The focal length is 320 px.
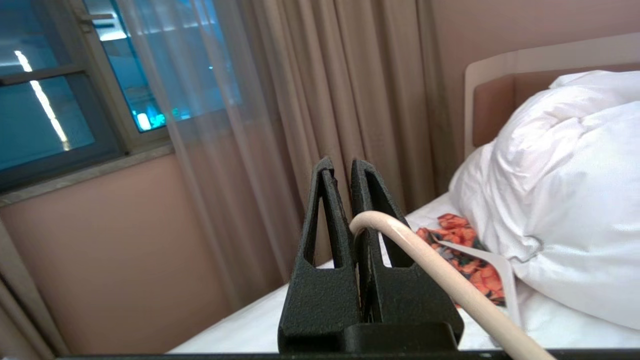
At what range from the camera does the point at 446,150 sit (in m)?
2.093

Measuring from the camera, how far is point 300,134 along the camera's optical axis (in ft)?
5.427

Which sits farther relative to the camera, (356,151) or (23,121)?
(356,151)

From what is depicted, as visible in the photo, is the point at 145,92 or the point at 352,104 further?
the point at 352,104

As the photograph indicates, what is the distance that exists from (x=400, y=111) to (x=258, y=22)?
3.179 ft

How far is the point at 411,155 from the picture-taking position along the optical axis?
202.1cm

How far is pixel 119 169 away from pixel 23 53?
1.830 feet

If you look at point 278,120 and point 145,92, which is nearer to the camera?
point 145,92

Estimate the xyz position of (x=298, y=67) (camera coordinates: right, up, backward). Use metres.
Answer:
(-0.113, 0.585, -1.630)

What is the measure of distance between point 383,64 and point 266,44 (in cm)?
73.4

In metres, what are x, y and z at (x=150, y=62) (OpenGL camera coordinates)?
(-0.719, 0.507, -1.342)

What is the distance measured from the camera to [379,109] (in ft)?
6.226

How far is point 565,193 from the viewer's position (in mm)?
787

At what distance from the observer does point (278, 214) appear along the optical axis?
1812 millimetres

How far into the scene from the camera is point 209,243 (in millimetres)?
1626

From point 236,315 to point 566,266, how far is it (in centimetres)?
94.0

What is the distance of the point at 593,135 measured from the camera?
81.7 centimetres
